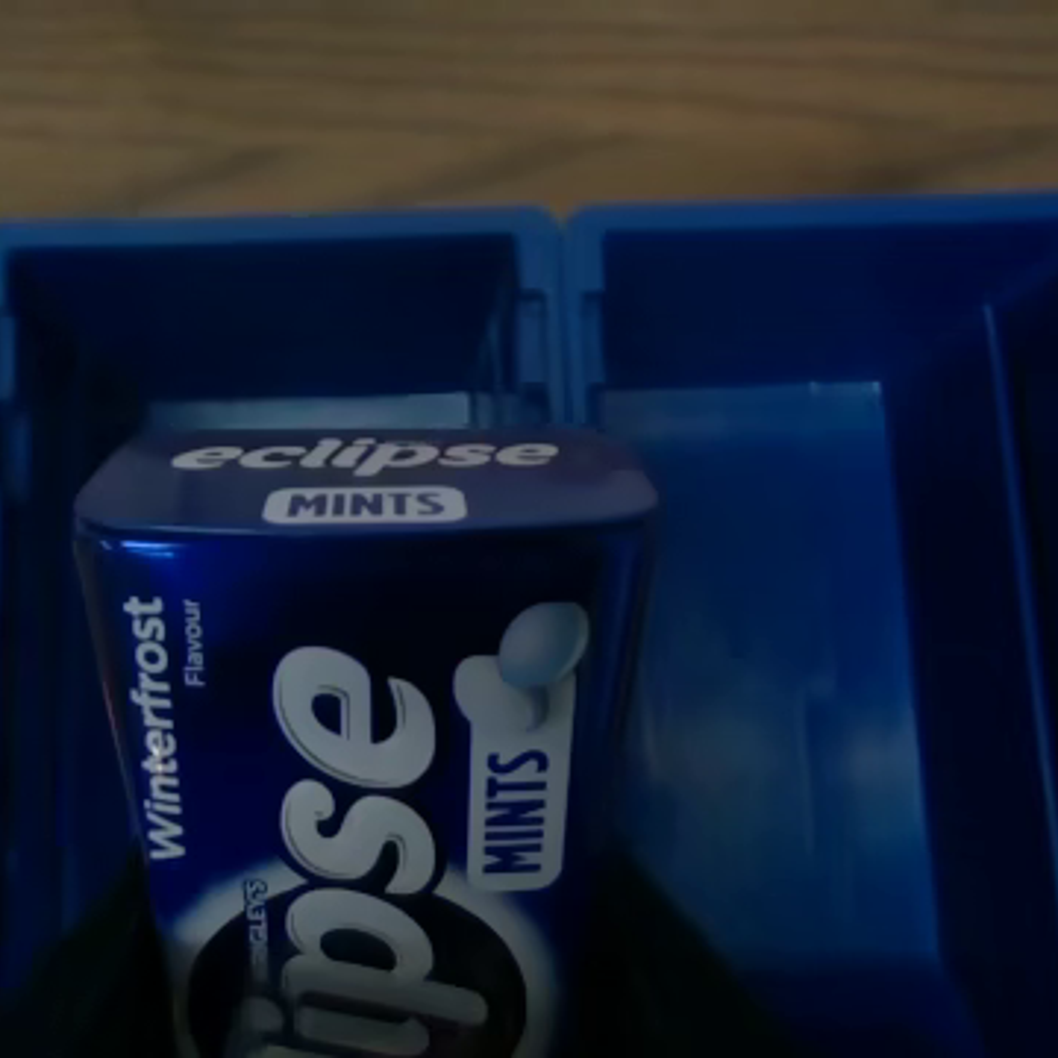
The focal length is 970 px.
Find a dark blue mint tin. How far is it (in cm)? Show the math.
Location: (365, 739)
Edge pixels: (119, 745), (615, 745)
Size in pixels = 615 - 119 = 496 px
True size ≈ 3.4 cm
Depth = focal length × true size / size in pixels = 970 × 3.4 / 496 = 6.6 cm
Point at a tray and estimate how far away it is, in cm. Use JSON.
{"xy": [571, 354], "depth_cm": 15.7}
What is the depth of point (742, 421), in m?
0.235
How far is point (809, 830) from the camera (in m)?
0.221
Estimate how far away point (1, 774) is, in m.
0.151
